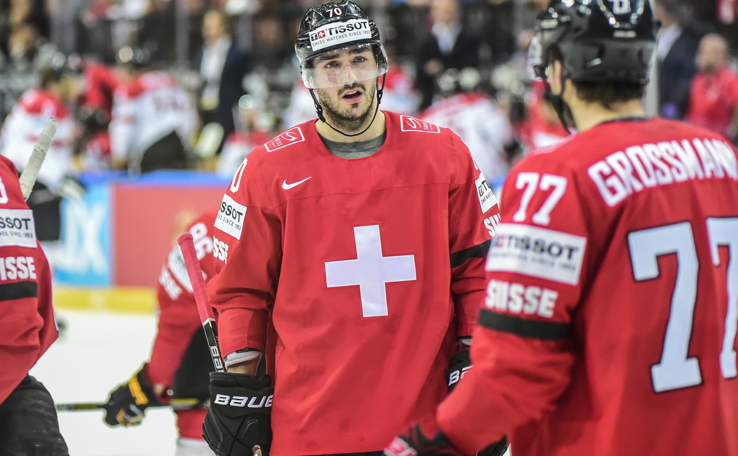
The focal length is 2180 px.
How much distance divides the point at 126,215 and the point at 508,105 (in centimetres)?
361

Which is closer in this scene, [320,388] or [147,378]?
[320,388]

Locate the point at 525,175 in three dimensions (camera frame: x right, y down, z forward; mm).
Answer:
(258, -87, 3591)

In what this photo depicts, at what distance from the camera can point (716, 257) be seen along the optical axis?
3.60 meters

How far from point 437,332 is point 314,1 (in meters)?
17.1

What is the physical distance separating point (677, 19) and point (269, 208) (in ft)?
42.1

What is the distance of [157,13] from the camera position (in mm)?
23814

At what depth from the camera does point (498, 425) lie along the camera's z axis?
3.51 m

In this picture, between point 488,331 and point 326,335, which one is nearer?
point 488,331

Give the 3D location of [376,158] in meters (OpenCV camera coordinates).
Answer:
(0.02, -0.16, 5.12)

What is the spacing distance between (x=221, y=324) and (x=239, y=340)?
85 mm

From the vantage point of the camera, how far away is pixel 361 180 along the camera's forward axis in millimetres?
5051

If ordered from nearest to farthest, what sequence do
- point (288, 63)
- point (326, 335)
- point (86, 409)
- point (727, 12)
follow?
1. point (326, 335)
2. point (86, 409)
3. point (727, 12)
4. point (288, 63)

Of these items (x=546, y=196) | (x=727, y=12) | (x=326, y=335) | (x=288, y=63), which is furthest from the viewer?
(x=288, y=63)

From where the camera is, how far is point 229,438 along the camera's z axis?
508cm

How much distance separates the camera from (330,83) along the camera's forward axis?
528 centimetres

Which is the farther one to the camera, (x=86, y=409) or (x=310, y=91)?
(x=86, y=409)

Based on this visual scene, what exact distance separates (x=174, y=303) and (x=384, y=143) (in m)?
1.84

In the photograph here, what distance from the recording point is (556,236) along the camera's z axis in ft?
11.4

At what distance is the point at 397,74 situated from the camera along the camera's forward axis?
65.6 feet

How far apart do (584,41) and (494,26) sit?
16249 millimetres

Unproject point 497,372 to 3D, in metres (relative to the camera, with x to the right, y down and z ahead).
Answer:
(0.21, 0.23, 3.47)

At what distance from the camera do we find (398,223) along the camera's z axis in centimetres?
502
